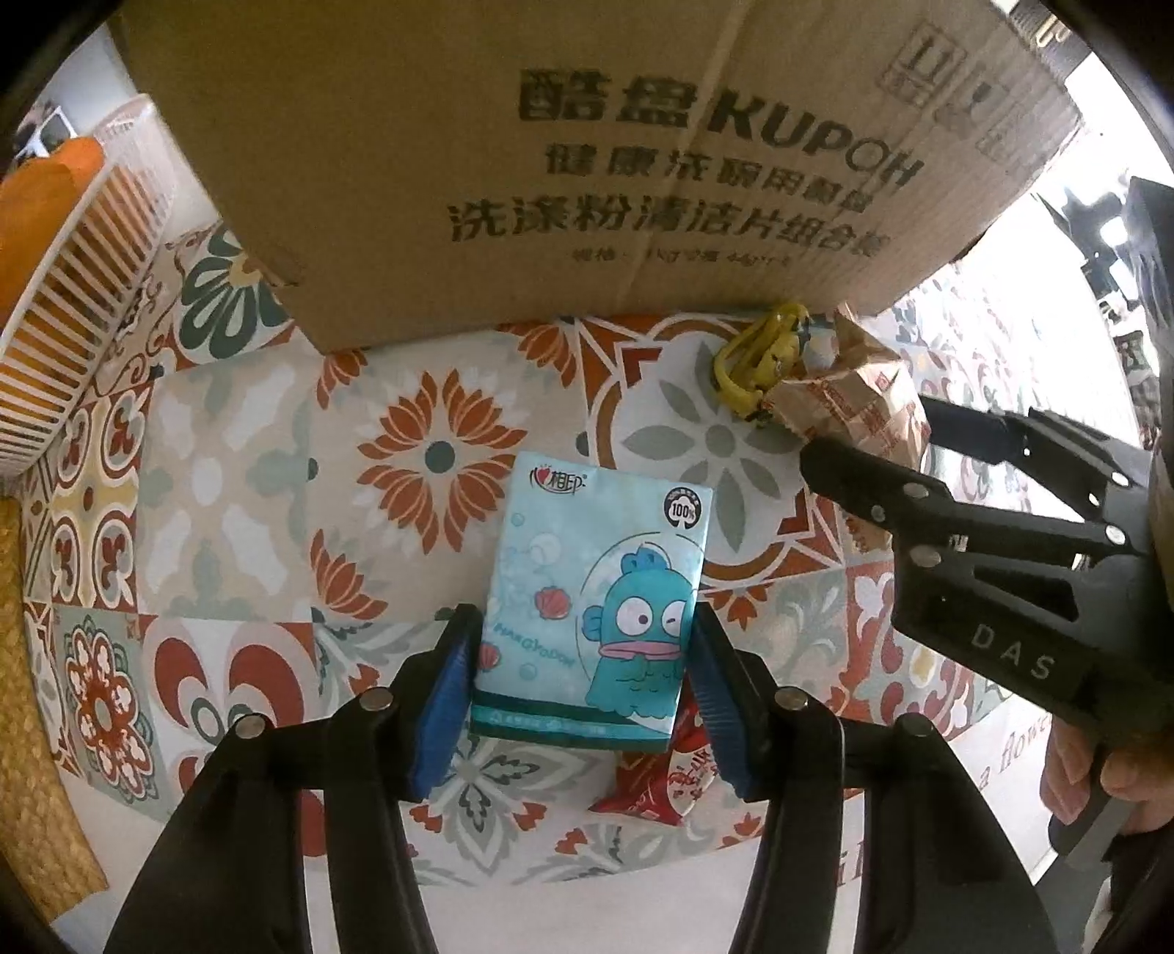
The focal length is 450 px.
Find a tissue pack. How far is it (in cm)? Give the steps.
Pixel: (601, 555)
Edges: (490, 591), (689, 626)
Apparent size = sqrt((689 - 490)**2 + (626 - 591)**2) = 202 px
Actual size ~ 4.9 cm
Distance from the camera = focal length * actual size / apparent size = 450 * 4.9 / 202 = 10.9 cm
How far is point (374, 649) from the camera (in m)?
0.122
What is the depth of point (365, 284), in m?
0.099
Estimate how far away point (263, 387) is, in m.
0.131
